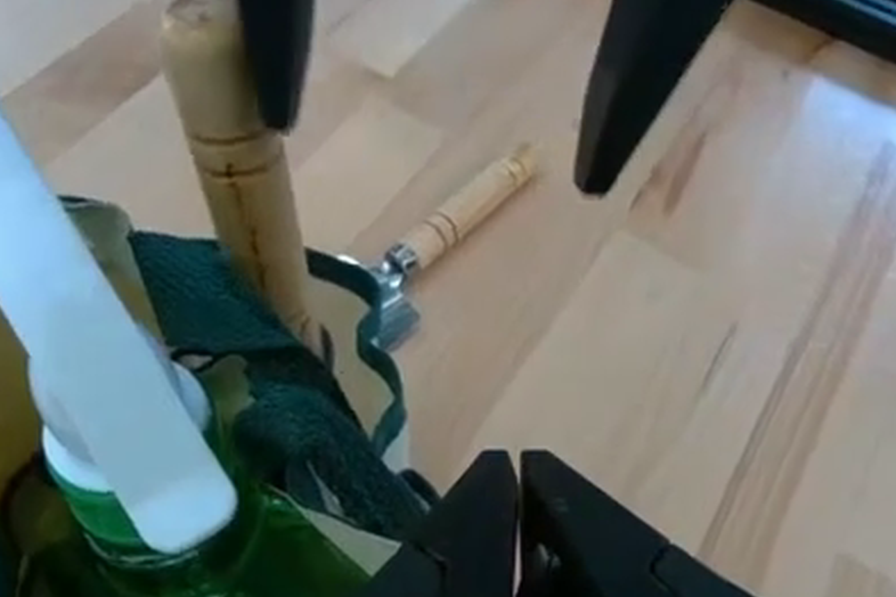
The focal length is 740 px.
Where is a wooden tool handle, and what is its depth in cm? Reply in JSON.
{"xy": [229, 153], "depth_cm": 12.1}
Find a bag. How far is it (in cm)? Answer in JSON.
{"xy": [220, 290], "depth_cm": 14.0}
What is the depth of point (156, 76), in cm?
37.1
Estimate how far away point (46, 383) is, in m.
0.098
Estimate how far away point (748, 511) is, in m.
0.287
